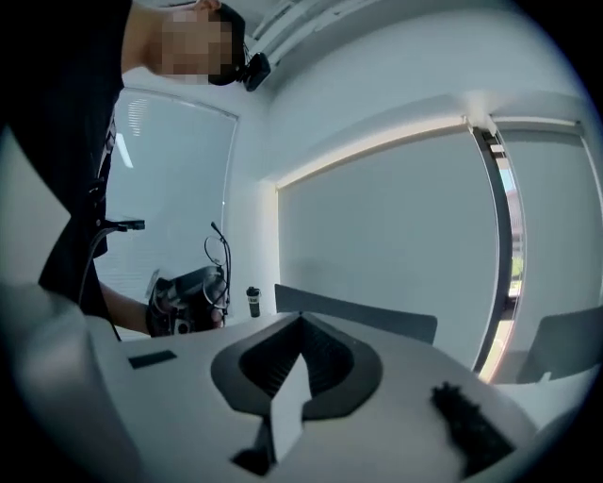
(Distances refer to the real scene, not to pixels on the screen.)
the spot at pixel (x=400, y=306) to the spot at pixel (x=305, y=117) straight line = 114.9 centimetres
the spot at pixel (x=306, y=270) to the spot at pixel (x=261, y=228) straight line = 45.6 centimetres
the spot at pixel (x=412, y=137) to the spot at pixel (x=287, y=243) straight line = 94.7 centimetres
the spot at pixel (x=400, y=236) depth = 52.7 centimetres
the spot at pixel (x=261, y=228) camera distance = 102.8 centimetres
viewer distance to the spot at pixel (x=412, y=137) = 46.5 centimetres
